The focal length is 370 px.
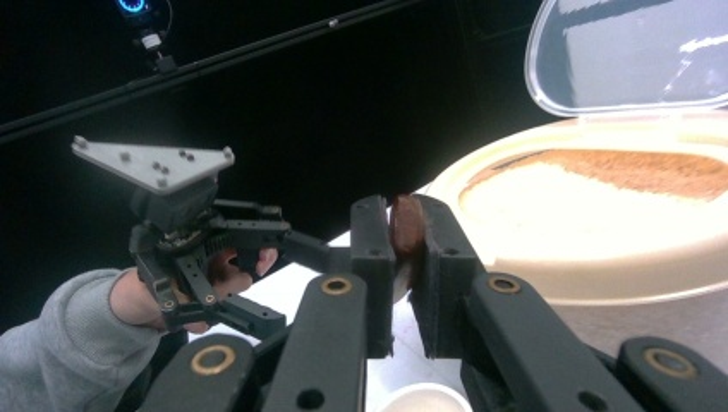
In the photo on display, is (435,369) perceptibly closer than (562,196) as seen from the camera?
No

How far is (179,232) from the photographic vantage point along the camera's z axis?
0.262 meters

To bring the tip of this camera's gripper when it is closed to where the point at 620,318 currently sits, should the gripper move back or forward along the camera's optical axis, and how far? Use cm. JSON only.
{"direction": "forward", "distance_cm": 5.6}

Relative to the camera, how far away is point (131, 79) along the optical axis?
3.182 feet

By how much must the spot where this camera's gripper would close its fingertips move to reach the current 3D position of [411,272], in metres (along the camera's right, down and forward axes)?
(0.003, 0.010, -0.021)

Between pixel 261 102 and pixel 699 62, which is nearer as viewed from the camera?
pixel 699 62

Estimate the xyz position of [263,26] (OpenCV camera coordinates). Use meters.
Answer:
(-0.296, -0.531, 1.103)

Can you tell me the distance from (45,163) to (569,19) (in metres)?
1.132

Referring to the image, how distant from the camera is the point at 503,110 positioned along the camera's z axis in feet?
4.836

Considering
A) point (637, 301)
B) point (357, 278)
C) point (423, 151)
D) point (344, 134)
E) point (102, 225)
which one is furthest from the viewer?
point (423, 151)

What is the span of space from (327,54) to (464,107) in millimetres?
626

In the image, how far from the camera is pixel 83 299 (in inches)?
11.70

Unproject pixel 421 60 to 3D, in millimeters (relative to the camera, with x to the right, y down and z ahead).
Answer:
(218, -541, 1394)

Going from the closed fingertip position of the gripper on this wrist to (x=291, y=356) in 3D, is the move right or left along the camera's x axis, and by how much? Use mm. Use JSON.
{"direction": "left", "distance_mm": 19}

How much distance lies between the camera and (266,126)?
3.811 feet

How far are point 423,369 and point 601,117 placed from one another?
246 millimetres

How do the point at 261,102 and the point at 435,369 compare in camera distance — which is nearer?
the point at 435,369

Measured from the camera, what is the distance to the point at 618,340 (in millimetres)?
175

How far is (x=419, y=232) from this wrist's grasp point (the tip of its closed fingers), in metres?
0.021

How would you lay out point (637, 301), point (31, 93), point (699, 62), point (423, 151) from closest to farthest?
point (637, 301) → point (699, 62) → point (31, 93) → point (423, 151)

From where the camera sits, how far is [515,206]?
0.745ft

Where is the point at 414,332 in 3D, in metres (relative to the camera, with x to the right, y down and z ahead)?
(0.051, 0.125, 0.368)

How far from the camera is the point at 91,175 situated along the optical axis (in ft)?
3.169

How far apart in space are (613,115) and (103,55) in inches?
43.78

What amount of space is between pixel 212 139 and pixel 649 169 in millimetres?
1070

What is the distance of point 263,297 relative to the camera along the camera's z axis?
0.525 metres

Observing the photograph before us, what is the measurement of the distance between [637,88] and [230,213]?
0.305 meters
